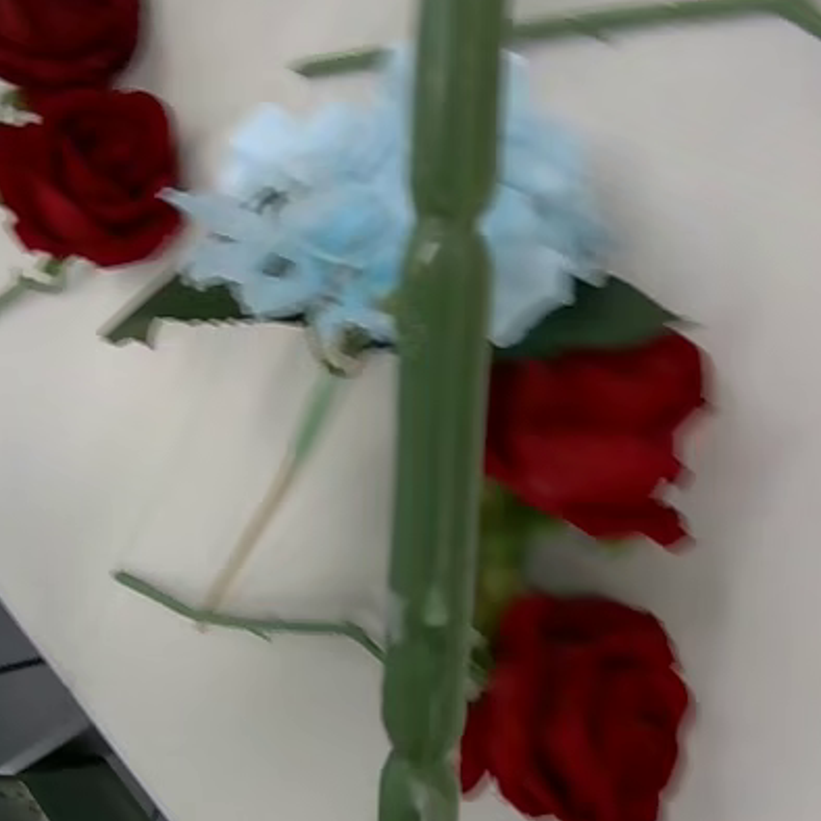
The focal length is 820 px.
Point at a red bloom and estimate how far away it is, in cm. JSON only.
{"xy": [588, 717], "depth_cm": 25.2}
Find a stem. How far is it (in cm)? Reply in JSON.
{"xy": [265, 630], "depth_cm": 40.2}
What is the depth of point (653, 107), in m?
0.285
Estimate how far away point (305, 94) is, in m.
0.364
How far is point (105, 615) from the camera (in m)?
0.470
